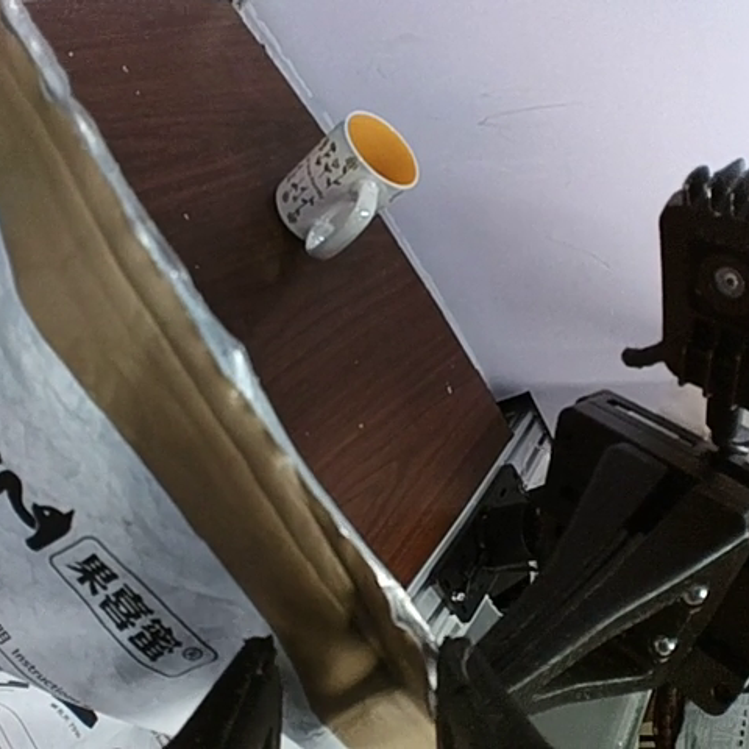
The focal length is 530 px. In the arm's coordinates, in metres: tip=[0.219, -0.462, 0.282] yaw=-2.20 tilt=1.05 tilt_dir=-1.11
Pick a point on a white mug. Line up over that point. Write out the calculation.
White mug: pixel (364, 164)
Going straight down, the gripper lands at: (358, 663)
Error right in the image: about 0.117 m
Error up in the image: about 0.355 m
Image right, in the arm's axes = (cos(yaw), sin(yaw)) = (cos(-2.20), sin(-2.20)) = (-0.589, -0.808)
Image up, in the arm's axes = (-sin(yaw), cos(yaw)) = (0.808, -0.589)
Move = error right * image right + error up * image up = 0.117 * (-0.589, -0.808) + 0.355 * (0.808, -0.589) = (0.218, -0.304) m
Target = tip + move = (0.219, -0.462) + (0.218, -0.304) = (0.437, -0.766) m
Distance to move = sqrt(0.218^2 + (-0.304)^2) = 0.374 m
Already lined up (within 0.02 m)? 0.374 >= 0.02, so no
